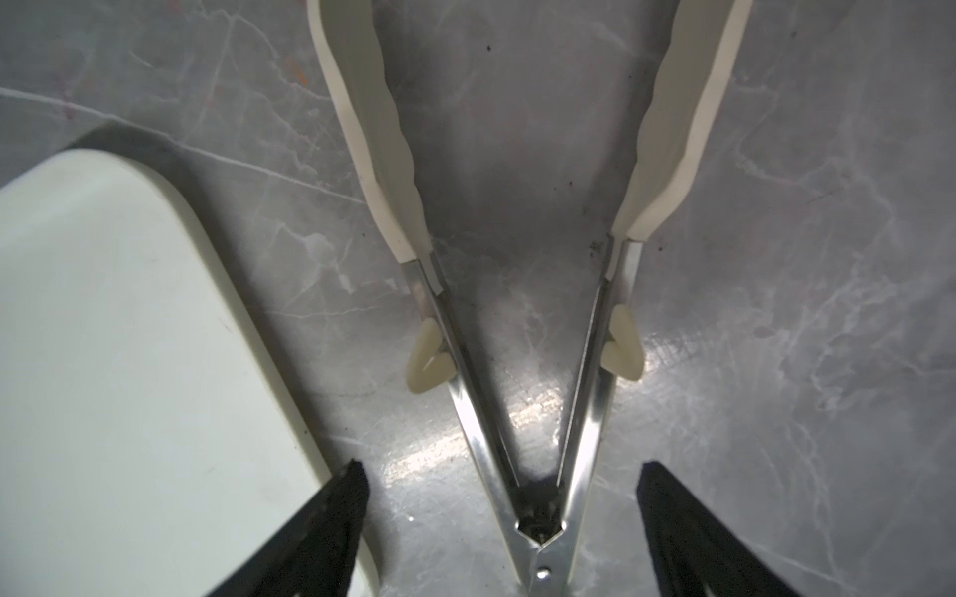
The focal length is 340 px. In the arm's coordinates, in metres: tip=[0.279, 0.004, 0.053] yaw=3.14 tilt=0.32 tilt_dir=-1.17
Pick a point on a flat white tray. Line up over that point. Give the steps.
Flat white tray: at (103, 337)
Spot straight below the gripper: (510, 401)
Gap right in the picture ≈ -0.174 m
Gap up in the picture ≈ 0.024 m
Picture right, in the arm's axes = (cos(yaw), sin(yaw)) = (cos(3.14), sin(3.14)) = (-1.000, 0.002)
Picture up, in the arm's axes = (-sin(yaw), cos(yaw)) = (-0.002, -1.000)
Move = gap right * picture right + gap up * picture up = -0.174 * (-1.000, 0.002) + 0.024 * (-0.002, -1.000) = (0.174, -0.024) m
New position = tip + move = (0.279, 0.004) + (0.174, -0.024) = (0.453, -0.020) m
Length of the move = sqrt(0.174^2 + (-0.024)^2) = 0.176 m
Lined up before the move (within 0.02 m)? 0.176 >= 0.02, so no
